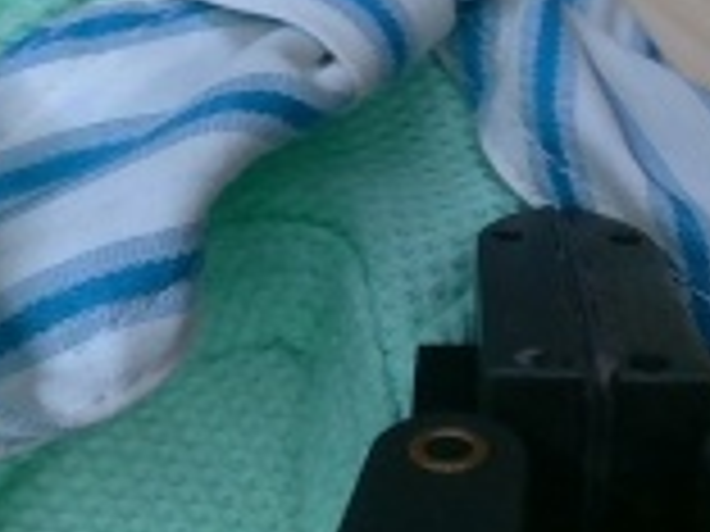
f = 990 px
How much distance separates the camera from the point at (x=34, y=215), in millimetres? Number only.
88

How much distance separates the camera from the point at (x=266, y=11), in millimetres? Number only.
90

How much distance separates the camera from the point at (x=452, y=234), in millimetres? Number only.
97

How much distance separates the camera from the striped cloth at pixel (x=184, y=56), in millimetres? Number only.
90

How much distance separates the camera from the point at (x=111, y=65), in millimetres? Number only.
91

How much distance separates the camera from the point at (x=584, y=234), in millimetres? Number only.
91

